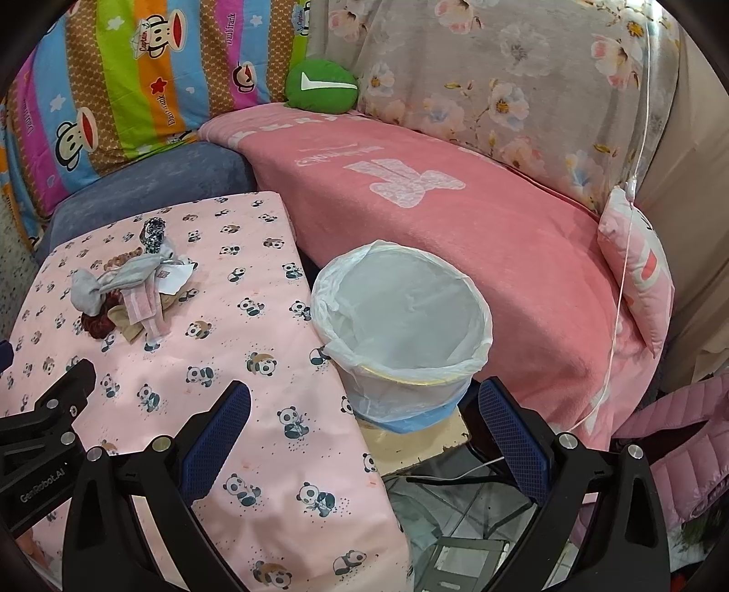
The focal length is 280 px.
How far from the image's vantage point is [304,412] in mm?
267

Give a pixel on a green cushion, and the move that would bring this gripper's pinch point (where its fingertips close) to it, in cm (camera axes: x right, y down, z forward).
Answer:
(321,84), offset (-20.3, -104.0, 84.5)

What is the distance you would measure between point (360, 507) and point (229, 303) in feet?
0.944

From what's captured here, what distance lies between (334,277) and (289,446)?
0.738 ft

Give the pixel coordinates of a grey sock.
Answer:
[113,282]

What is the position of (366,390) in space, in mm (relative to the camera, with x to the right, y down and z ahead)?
(0, 96, 316)

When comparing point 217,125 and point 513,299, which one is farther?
point 217,125

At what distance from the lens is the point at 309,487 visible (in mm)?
217

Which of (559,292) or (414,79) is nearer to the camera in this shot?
(559,292)

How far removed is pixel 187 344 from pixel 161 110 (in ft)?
3.237

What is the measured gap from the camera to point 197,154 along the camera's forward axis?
2.452ft

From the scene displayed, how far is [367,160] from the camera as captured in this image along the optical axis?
645 mm

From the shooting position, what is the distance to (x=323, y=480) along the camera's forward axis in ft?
0.730

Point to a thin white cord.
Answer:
[628, 241]

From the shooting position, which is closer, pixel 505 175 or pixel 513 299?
pixel 513 299

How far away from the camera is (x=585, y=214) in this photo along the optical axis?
2.285ft

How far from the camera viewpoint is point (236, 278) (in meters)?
0.378

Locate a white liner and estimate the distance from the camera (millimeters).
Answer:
[401,319], 541 millimeters

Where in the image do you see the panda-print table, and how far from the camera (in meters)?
(254,319), 0.334 meters

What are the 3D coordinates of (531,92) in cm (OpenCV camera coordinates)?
(53.3, -69.1, 59.4)

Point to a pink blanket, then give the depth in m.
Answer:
(456, 219), 0.506 m

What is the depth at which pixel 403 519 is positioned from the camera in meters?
0.503

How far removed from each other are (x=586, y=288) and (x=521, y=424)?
533mm
